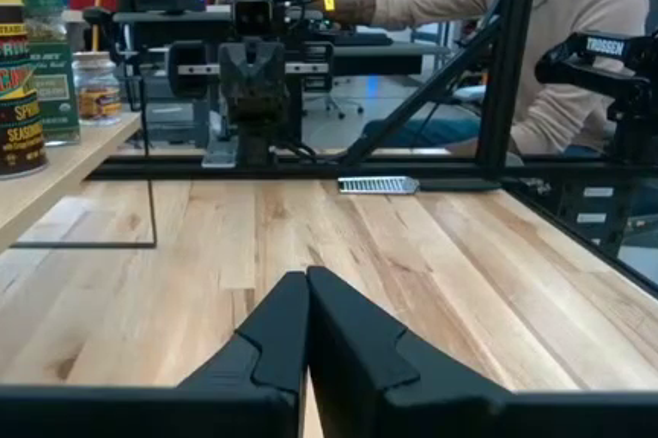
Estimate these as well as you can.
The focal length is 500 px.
**If a wipe transition reveals the image starting from the left edge, is the gripper revealed after or before the dark-lidded jar at pixel x=51, y=53?**
after

**Which side, right or left, should the arm veer to deliberately nudge the dark-lidded jar at pixel x=51, y=53?**
left

